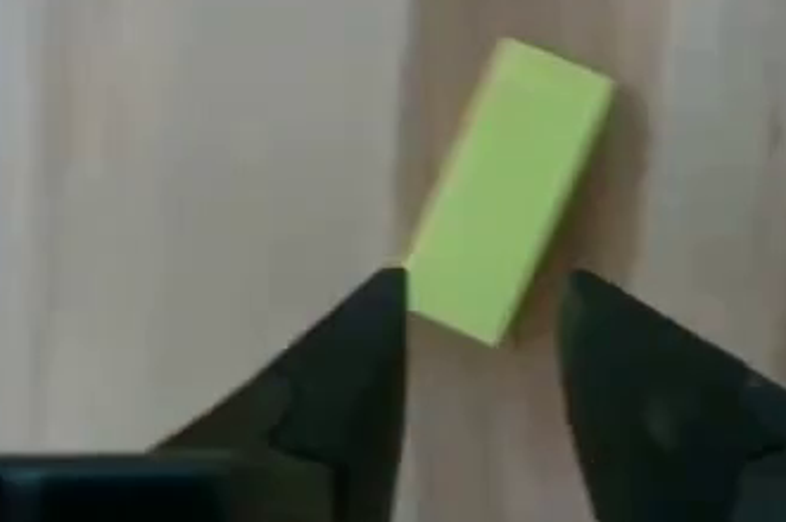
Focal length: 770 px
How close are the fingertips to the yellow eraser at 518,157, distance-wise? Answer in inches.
Approximately 1.1 in.

